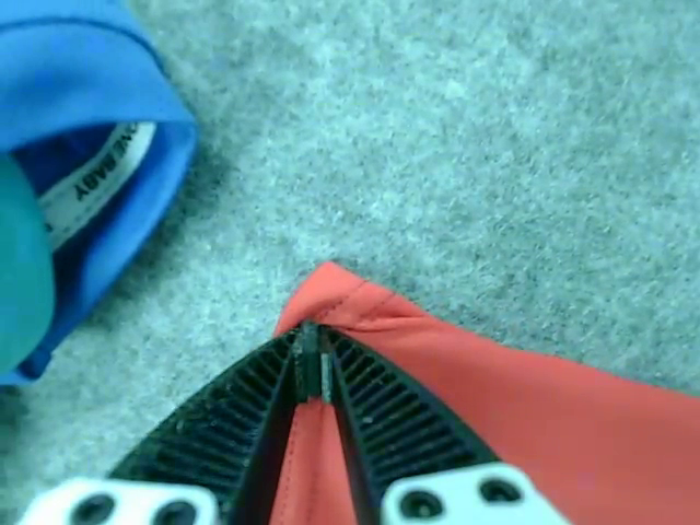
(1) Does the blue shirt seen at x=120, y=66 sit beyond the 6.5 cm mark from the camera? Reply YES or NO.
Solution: YES
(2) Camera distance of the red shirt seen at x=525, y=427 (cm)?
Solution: 13 cm
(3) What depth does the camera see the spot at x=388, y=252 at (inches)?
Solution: 5 in
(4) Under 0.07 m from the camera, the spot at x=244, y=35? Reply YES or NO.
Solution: NO
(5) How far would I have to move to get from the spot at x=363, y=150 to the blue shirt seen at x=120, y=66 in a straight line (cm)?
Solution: 6 cm
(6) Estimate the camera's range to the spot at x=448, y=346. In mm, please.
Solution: 127 mm
